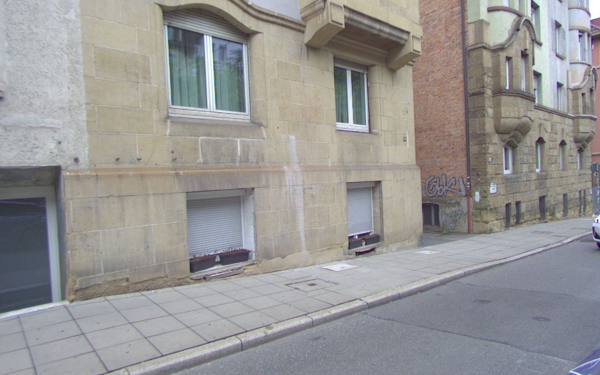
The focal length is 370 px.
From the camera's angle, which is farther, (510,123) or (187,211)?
(510,123)

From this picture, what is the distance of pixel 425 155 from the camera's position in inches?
644

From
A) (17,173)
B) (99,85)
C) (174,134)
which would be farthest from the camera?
(174,134)

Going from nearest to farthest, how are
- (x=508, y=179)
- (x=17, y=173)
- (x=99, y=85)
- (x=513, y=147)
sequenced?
(x=17, y=173)
(x=99, y=85)
(x=508, y=179)
(x=513, y=147)

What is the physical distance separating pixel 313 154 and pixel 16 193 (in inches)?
214

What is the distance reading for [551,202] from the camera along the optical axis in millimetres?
19442

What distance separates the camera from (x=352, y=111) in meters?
9.60

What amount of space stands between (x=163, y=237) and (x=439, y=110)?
43.9 feet

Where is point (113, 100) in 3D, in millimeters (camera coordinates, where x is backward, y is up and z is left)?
(-5456, 1262, 2810)

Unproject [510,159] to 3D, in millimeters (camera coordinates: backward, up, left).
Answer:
(-16917, 1221, -9434)

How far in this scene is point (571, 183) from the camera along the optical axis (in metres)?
22.1

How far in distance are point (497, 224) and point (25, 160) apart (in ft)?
50.2

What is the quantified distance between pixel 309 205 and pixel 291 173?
811mm

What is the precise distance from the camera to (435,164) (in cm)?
1604

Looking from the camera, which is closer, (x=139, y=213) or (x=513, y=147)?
(x=139, y=213)

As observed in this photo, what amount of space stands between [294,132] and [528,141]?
14210 millimetres

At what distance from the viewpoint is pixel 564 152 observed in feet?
73.2

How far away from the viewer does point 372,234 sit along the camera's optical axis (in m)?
9.68

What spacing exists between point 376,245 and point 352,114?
3.33m

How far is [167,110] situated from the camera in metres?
6.10

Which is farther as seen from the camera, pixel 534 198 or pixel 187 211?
pixel 534 198

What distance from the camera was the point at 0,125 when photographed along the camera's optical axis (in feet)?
14.9

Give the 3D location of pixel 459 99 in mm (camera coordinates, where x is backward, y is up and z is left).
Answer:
(-15151, 3409, -6413)
